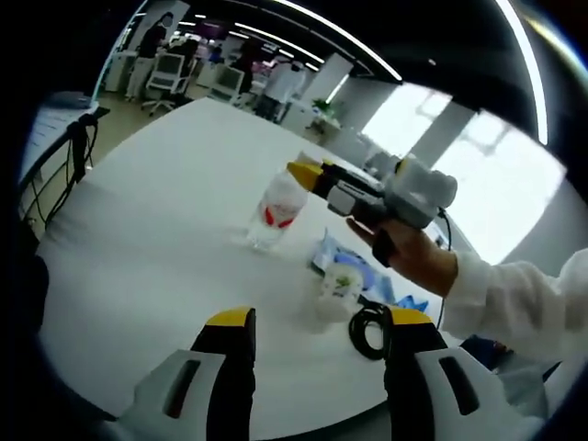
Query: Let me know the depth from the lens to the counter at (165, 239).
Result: 22.2cm.
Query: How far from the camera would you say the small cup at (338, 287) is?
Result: 28.5cm.
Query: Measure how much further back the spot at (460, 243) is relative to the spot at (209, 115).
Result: 132.4cm.
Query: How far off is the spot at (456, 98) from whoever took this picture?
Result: 211.1cm.
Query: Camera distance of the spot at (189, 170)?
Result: 34.4cm.
